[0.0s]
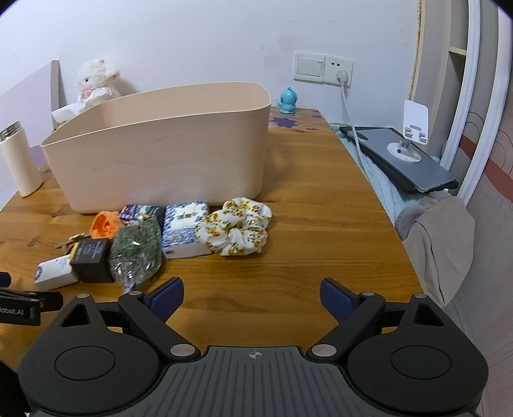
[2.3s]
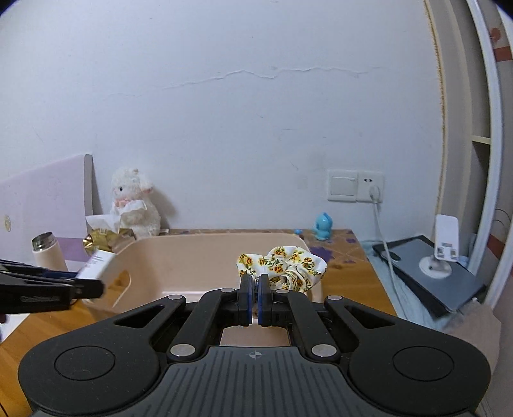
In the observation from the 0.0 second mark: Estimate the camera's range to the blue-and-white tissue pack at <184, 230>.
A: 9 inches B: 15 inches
A

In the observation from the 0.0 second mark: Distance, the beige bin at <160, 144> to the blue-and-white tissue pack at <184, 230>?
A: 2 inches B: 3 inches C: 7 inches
B

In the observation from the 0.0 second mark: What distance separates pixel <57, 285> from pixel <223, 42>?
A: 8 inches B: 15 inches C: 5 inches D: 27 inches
D

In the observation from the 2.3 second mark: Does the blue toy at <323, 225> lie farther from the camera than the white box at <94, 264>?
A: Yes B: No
A

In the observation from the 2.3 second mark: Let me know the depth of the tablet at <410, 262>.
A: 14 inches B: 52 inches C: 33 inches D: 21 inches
D

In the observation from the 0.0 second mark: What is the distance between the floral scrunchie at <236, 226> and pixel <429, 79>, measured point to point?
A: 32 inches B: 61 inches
A

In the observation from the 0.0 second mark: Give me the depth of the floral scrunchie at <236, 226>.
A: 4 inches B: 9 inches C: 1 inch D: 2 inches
B

